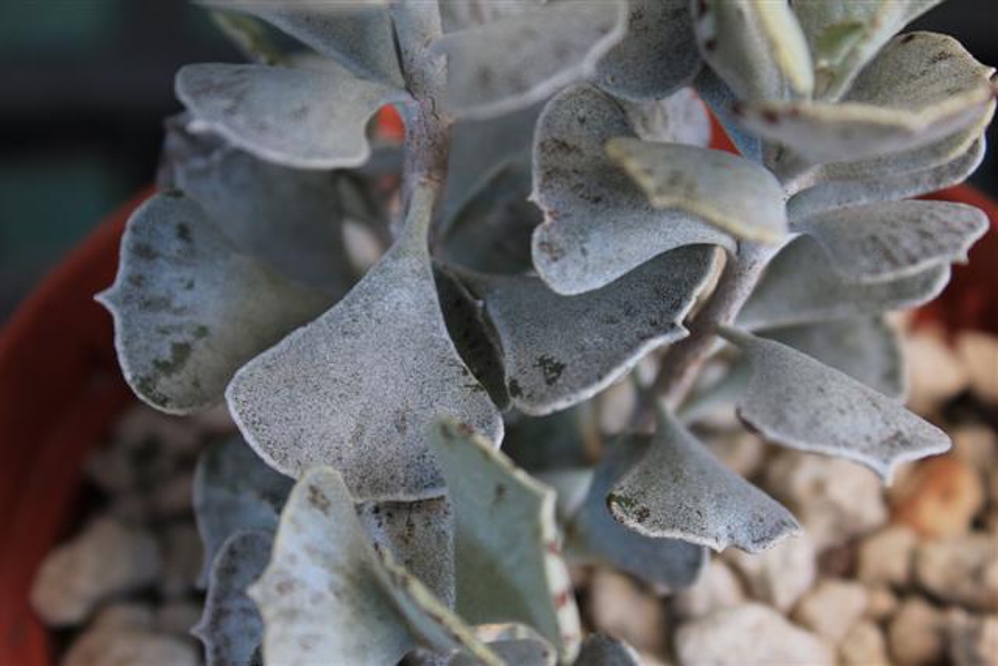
Relative to the camera, the gray-green leaf at column 367, row 381 sits at a depth of 0.185 m.
Looking at the small stone at column 92, row 571 and the spot at column 356, row 333, the camera sits closer to the spot at column 356, row 333.
The distance between the lens and the spot at column 414, row 191 is 0.199 m.
Of the spot at column 67, row 417 and the spot at column 387, row 487, the camera is farther from the spot at column 67, row 417.
The direct distance between the gray-green leaf at column 367, row 381 and the small stone at column 92, row 571 works out to 0.073 m.
Straight-line distance, the spot at column 414, row 191 to the spot at column 356, row 333: 0.020 m.
